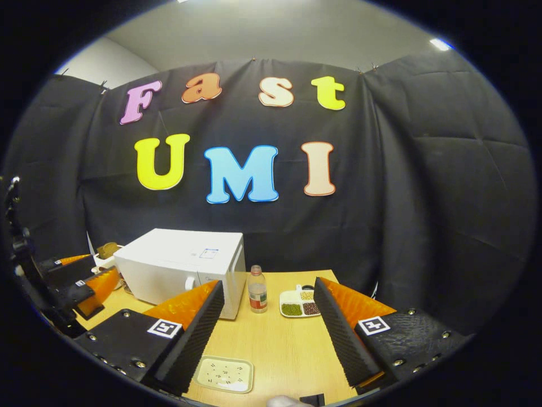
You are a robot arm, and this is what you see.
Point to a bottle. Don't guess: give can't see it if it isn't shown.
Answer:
(258, 297)
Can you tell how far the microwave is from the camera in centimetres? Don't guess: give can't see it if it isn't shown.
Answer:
Close to 40.4 centimeters.
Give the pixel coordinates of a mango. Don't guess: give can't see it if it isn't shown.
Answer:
can't see it
